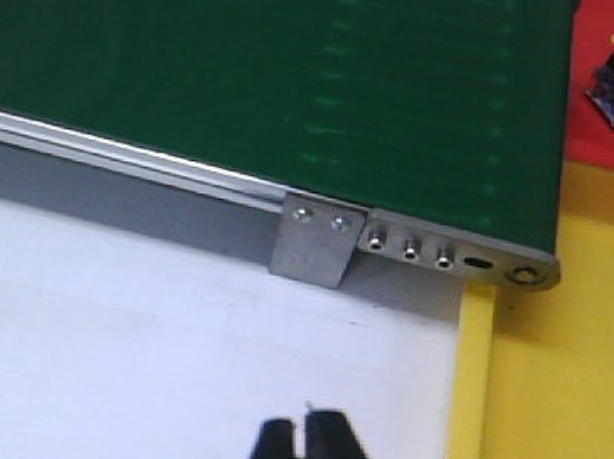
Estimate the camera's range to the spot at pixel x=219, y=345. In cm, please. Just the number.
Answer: 36.2
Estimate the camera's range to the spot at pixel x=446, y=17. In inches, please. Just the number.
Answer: 15.0
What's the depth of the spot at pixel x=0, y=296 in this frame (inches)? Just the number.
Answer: 14.1
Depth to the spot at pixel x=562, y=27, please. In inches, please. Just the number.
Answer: 15.3
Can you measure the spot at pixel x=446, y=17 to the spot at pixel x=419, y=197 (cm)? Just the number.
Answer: 9.8
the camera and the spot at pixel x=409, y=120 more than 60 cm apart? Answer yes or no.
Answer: no
